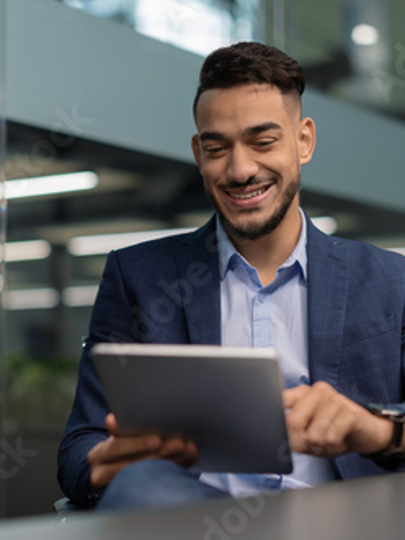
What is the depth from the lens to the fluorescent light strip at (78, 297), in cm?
317.2
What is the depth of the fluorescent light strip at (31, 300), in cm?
300.4
